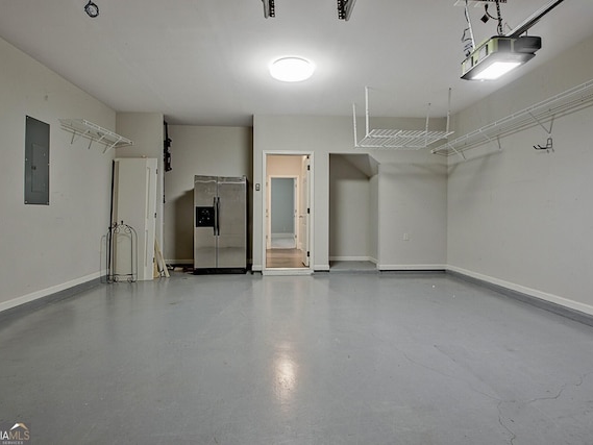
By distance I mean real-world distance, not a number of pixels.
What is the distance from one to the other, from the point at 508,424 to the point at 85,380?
233cm

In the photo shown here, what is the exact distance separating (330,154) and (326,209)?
1251 millimetres

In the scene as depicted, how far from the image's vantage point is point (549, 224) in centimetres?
361

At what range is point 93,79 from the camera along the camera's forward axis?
416cm

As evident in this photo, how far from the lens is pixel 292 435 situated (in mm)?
1505

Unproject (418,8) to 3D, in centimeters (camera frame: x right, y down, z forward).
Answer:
(101, -176, 271)

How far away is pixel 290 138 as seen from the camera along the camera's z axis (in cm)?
574

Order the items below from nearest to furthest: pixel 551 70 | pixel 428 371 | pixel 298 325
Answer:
1. pixel 428 371
2. pixel 298 325
3. pixel 551 70

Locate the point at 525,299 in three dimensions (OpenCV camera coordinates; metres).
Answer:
(2.72, 0.91, 3.88)

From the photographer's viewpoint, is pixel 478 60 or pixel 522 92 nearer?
pixel 478 60

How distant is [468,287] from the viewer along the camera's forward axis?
473 centimetres

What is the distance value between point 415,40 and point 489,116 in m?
2.16

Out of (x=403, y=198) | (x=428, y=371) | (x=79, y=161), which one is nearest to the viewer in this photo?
(x=428, y=371)

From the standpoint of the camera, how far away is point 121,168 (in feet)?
17.0

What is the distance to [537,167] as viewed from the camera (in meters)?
3.78

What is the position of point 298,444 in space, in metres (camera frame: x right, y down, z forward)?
(0.01, 0.98, 1.45)

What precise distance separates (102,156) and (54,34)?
7.02 ft

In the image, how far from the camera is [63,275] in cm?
410

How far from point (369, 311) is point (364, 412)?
1890 mm

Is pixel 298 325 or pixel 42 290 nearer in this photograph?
pixel 298 325

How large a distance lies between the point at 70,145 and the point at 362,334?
13.9 ft

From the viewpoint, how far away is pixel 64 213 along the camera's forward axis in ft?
13.5

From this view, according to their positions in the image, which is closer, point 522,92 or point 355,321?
point 355,321
